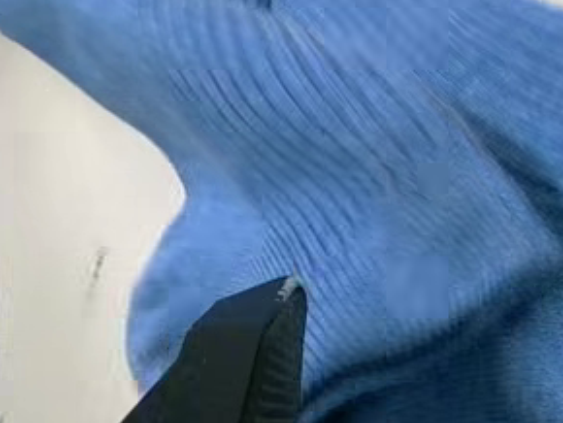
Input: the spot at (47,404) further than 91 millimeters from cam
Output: Yep
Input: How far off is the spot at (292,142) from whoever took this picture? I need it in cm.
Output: Maybe 12.7 centimeters.
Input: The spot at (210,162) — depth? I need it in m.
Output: About 0.146 meters.
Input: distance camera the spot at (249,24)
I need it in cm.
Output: 13.4 centimeters or so.
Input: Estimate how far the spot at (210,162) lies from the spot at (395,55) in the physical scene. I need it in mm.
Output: About 41 millimeters apart.
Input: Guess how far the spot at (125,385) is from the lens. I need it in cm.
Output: 17.2 centimeters, roughly.
